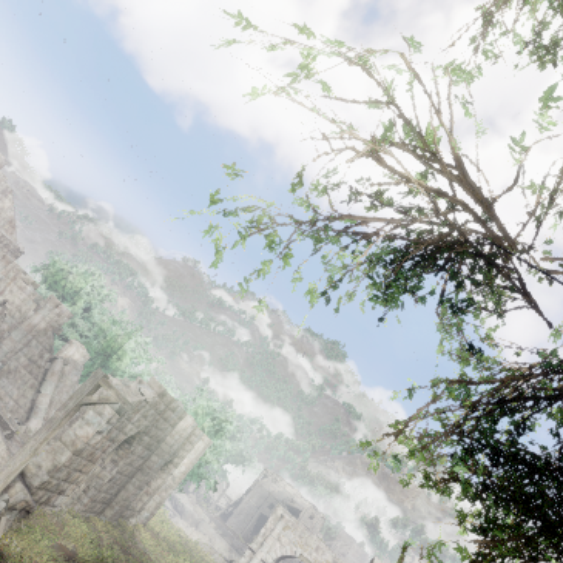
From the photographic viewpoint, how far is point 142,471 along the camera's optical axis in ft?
76.6

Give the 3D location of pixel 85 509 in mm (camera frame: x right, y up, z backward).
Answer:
(-8243, -9458, -20667)

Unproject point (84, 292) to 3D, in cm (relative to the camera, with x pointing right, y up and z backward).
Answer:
(-1882, -92, -4573)

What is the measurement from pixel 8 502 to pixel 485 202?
16.1m

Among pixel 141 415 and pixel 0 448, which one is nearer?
pixel 0 448

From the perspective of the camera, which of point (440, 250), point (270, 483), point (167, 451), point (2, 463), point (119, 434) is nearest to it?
point (440, 250)

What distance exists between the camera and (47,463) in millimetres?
16570

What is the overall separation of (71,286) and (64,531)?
3110 cm

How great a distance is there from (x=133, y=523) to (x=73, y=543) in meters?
10.6

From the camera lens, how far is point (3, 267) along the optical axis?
94.2 ft

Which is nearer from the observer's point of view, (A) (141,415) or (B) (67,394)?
(A) (141,415)

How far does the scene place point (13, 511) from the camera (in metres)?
14.7

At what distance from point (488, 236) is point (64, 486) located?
1916 centimetres

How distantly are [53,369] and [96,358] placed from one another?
9.05 metres

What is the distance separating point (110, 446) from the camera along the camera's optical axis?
19144 mm

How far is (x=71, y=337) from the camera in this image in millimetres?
37363

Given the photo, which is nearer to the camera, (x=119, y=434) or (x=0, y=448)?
(x=0, y=448)

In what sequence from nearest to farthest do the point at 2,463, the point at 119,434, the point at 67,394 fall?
the point at 2,463 → the point at 119,434 → the point at 67,394

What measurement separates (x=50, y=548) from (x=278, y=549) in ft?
95.1

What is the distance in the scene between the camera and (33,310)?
27419 millimetres

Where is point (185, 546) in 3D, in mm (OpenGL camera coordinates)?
(-6565, -17709, -33875)

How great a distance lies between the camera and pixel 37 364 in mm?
26217

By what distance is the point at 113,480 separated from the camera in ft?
70.2
